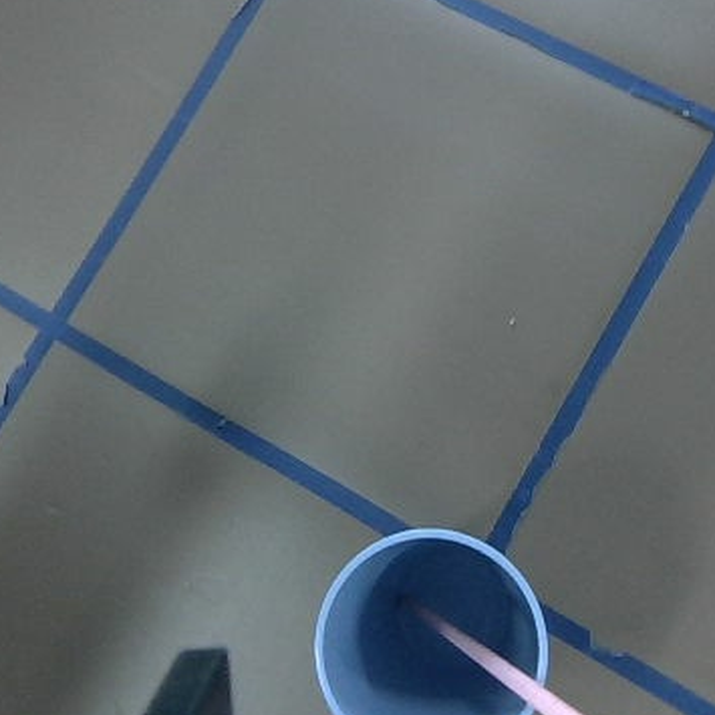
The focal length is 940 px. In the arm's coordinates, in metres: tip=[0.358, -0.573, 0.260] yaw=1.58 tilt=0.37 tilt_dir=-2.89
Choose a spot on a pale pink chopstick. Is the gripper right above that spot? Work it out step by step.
Pale pink chopstick: at (538, 697)
Where the gripper would land: (524, 610)
Gap right in the picture ~ 0.004 m
Gap up in the picture ~ -0.026 m
Picture right, in the arm's axes = (cos(yaw), sin(yaw)) = (cos(1.58), sin(1.58)) = (-0.009, 1.000)
Picture up, in the arm's axes = (-sin(yaw), cos(yaw)) = (-1.000, -0.009)
Move = gap right * picture right + gap up * picture up = 0.004 * (-0.009, 1.000) + (-0.026) * (-1.000, -0.009) = (0.026, 0.004) m
Target = tip + move = (0.358, -0.573) + (0.026, 0.004) = (0.384, -0.569) m
Distance to move = sqrt(0.026**2 + 0.004**2) = 0.026 m
Lined up (within 0.02 m)? 0.026 >= 0.02, so no
